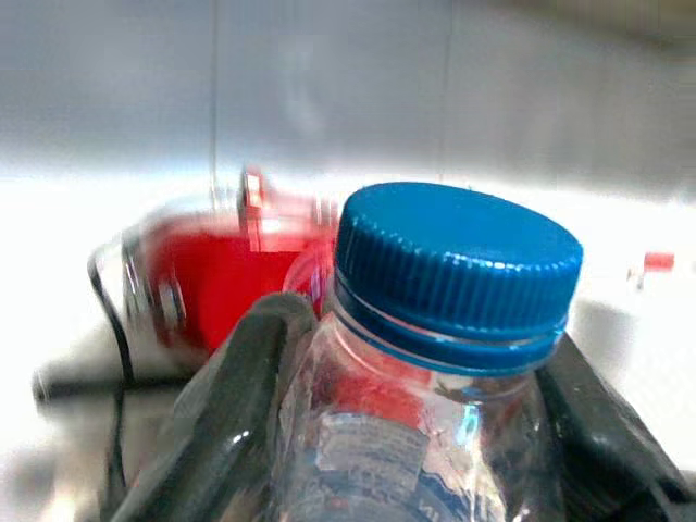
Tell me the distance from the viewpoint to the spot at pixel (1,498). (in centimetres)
39.2cm.

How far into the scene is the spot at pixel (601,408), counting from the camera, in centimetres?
6.2cm.

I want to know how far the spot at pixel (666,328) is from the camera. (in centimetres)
43.5cm.

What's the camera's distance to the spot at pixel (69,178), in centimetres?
40.6cm.

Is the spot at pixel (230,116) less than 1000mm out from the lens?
Yes.

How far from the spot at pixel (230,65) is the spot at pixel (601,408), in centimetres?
47.9cm.

